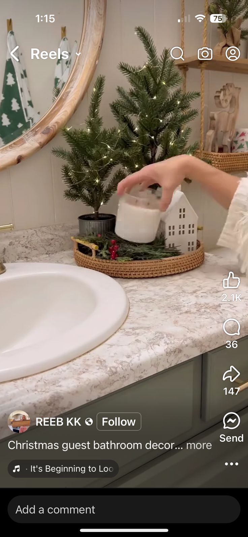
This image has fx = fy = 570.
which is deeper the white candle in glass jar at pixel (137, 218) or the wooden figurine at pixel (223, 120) The wooden figurine
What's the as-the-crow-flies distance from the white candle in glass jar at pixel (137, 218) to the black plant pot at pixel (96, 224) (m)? Around 0.15 m
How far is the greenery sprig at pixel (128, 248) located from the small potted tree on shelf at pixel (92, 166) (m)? Around 0.20 m
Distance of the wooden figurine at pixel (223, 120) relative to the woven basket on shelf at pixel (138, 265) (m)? Around 0.59 m
